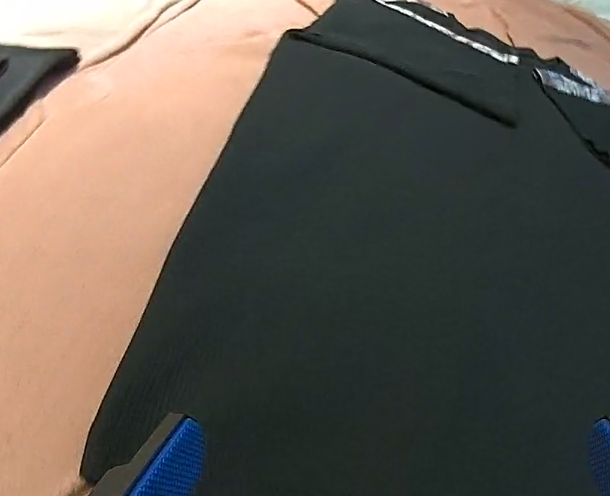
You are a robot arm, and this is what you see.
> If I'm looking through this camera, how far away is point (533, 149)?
0.373 metres
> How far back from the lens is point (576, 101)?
0.494 metres
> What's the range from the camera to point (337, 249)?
0.237 metres
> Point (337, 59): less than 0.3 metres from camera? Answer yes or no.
no
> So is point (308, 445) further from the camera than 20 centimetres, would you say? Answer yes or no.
no
